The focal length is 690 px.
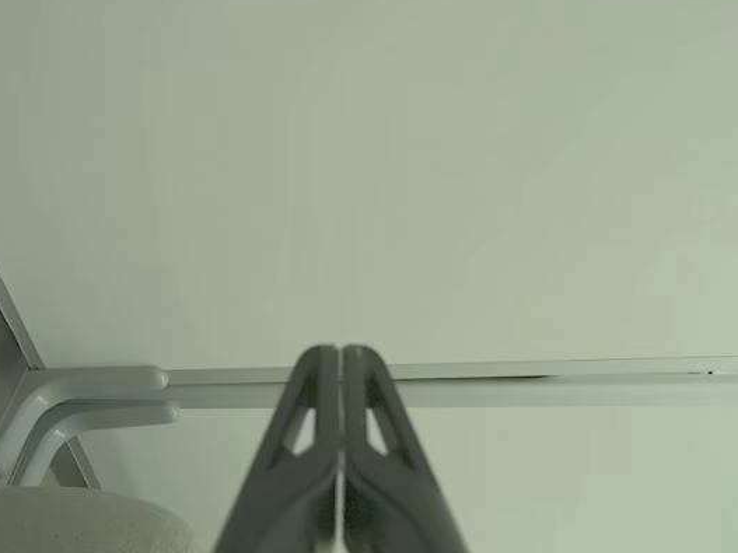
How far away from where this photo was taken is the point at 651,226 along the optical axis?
28.97 inches

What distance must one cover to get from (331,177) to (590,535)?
29.08 inches

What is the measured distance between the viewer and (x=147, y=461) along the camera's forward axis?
97.4 cm

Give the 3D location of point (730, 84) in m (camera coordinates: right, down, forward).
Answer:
(0.321, -0.170, 0.644)

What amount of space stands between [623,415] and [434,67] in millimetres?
530

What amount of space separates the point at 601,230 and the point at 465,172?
0.162 m

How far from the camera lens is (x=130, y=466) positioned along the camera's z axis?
98.3cm

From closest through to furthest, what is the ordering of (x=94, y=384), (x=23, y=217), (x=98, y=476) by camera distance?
(x=23, y=217) < (x=94, y=384) < (x=98, y=476)

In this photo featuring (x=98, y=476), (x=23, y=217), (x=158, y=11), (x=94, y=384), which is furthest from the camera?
(x=98, y=476)

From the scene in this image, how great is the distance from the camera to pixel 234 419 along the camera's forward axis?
36.16 inches

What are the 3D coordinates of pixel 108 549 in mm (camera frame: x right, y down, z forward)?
(-240, 253, 603)

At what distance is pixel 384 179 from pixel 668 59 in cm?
27.1

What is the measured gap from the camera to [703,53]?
627 mm

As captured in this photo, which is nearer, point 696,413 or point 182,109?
point 182,109

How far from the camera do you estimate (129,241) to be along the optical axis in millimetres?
738

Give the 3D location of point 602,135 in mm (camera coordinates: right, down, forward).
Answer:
(219, -132, 674)

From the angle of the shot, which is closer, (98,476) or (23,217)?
(23,217)

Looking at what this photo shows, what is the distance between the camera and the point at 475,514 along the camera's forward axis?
1038 millimetres

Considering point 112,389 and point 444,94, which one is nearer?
point 444,94

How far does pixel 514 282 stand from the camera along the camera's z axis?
0.780m

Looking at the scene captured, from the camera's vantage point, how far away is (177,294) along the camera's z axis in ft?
2.575

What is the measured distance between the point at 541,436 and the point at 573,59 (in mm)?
506

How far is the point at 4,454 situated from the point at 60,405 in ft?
0.403
